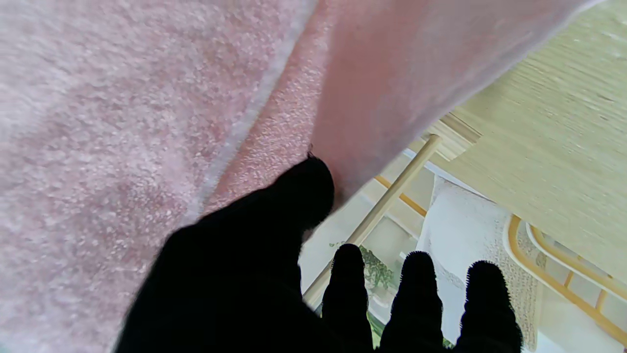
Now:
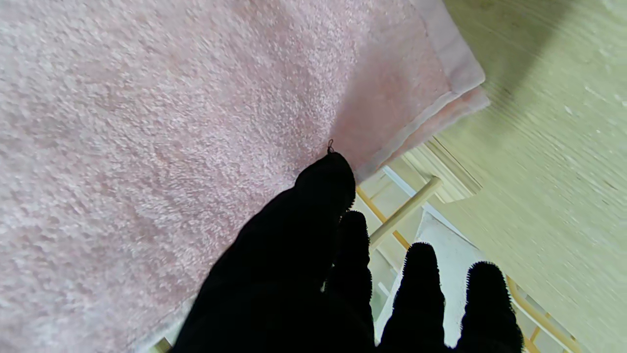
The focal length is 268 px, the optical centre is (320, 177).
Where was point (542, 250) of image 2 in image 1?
[555, 187]
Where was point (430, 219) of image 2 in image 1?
[443, 182]
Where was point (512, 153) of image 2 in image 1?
[500, 89]
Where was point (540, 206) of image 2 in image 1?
[541, 139]
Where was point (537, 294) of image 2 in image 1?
[562, 237]
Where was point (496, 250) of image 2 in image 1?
[512, 200]
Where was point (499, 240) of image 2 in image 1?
[511, 187]
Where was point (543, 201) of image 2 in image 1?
[543, 133]
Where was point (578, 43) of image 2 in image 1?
out of view
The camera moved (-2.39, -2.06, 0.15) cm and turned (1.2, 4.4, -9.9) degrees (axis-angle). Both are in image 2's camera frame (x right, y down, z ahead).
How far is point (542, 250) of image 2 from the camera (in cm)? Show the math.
Match in image 1: (555, 187)
Lens distortion: small
With the camera's turn undone = (555, 187) rotated by (-1.2, -4.4, 9.9) degrees = (516, 228)
Shift in x = 516 − 542 = -26 px
Pixels from centre = 516 − 320 = 196 px
Depth = (focal length × move right − pixels from centre × move ahead) / shift = (268 × (-2.39) − 196 × 0.15) / (-26) = (-640.52 − 29.4) / (-26) = -669.92 / (-26) = 25.8 cm
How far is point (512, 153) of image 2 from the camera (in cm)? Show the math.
Match in image 1: (500, 89)
Lens distortion: small
With the camera's turn undone = (500, 89) rotated by (-1.2, -4.4, 9.9) degrees = (482, 128)
Shift in x = 482 − 512 = -30 px
Pixels from centre = 482 − 320 = 162 px
Depth = (focal length × move right − pixels from centre × move ahead) / shift = (268 × (-2.39) − 162 × 0.15) / (-30) = (-640.52 − 24.3) / (-30) = -664.82 / (-30) = 22.2 cm
